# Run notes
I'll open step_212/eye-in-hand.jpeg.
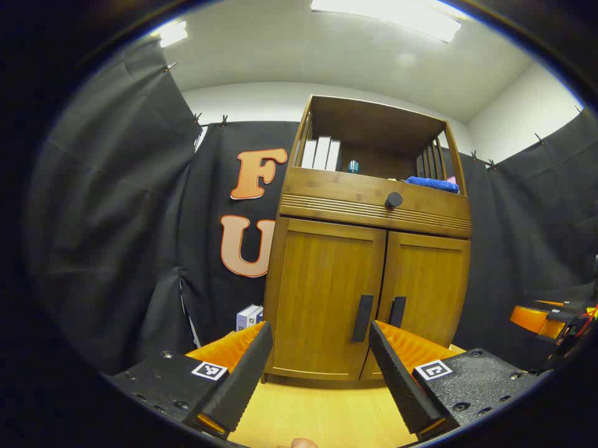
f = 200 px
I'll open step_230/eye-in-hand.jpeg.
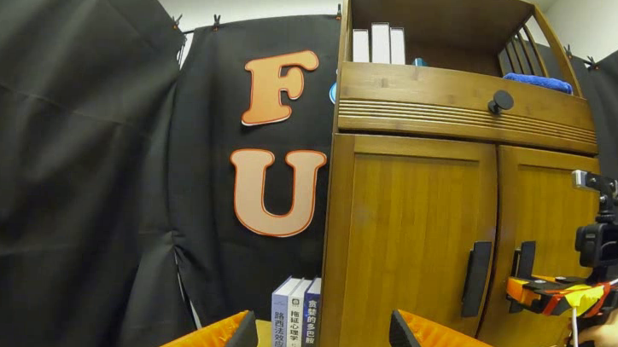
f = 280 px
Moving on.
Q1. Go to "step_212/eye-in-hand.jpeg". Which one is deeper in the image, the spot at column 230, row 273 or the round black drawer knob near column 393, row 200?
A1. spot at column 230, row 273

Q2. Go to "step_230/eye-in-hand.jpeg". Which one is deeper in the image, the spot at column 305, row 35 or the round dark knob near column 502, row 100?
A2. spot at column 305, row 35

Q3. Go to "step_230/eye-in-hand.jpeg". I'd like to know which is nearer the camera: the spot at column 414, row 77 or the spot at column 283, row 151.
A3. spot at column 414, row 77

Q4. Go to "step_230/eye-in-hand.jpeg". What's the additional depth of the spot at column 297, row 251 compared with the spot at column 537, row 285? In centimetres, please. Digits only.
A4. 61.9

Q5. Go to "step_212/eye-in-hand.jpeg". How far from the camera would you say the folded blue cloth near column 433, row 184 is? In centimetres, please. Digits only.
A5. 51.6

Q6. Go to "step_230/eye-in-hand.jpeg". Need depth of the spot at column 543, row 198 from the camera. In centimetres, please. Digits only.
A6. 35.3

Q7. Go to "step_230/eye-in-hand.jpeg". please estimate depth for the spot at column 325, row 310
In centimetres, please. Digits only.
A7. 38.7

